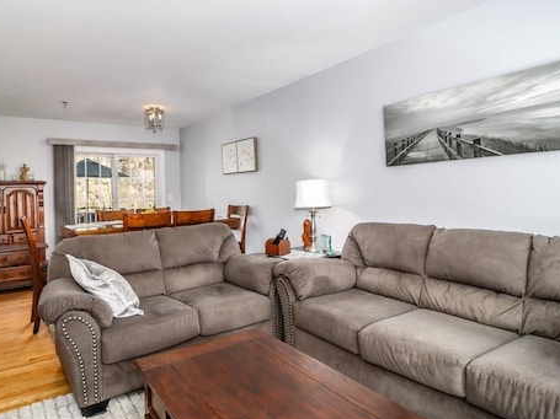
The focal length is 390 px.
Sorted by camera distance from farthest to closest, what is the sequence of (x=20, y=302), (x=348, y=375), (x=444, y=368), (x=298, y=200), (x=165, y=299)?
(x=20, y=302)
(x=298, y=200)
(x=165, y=299)
(x=348, y=375)
(x=444, y=368)

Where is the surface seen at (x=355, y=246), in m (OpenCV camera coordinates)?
(0.61, 0.30, 3.22)

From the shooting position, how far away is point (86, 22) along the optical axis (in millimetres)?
2562

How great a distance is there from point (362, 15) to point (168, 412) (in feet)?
8.69

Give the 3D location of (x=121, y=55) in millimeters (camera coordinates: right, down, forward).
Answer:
(-1367, -1323, 3210)

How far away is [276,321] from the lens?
3022 mm

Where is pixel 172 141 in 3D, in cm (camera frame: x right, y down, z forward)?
(-193, -122, 682)

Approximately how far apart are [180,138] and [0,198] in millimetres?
2923

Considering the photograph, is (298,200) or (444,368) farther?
(298,200)

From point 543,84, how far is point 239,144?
3.55 m

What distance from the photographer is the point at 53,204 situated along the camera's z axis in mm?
5703

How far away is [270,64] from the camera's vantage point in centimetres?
365

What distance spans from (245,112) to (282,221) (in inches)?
62.9

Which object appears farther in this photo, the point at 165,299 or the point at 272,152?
the point at 272,152

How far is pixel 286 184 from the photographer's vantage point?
178 inches

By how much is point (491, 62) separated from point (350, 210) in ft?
5.47

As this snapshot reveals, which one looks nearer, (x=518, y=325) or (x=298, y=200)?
(x=518, y=325)

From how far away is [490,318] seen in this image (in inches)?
89.6

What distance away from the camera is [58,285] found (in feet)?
7.90

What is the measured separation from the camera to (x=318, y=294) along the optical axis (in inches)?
113

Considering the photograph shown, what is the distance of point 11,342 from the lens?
3.27m

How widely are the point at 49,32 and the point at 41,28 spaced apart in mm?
71

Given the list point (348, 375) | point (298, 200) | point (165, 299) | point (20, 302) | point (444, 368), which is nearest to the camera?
point (444, 368)
